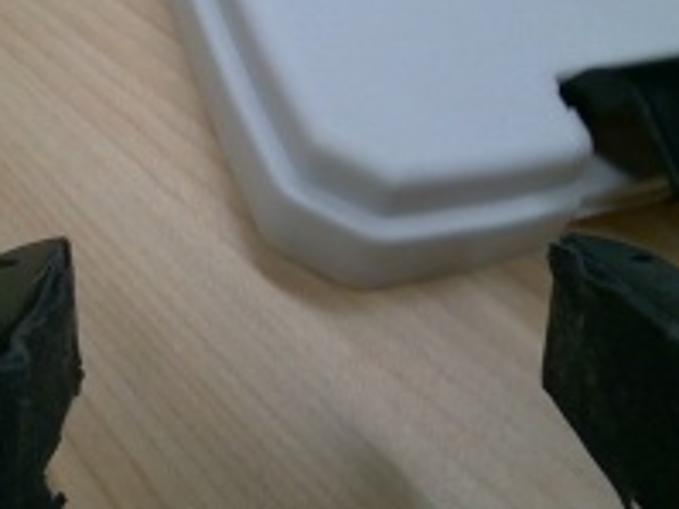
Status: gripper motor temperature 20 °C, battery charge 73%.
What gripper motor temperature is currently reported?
The reported gripper motor temperature is 20 °C.
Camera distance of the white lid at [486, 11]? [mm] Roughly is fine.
Close to 148mm.
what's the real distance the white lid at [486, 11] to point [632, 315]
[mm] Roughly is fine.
~85mm
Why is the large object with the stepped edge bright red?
It is not red; it is white or pale grey.
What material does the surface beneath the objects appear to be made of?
Wood or wood-effect laminate.
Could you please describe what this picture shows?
The picture shows a close, slightly blurred view of the corner of a pale plastic object with a stepped rim on a light wood-grain surface, with dark gripper fingers at the left and right edges and a black item at the upper right.
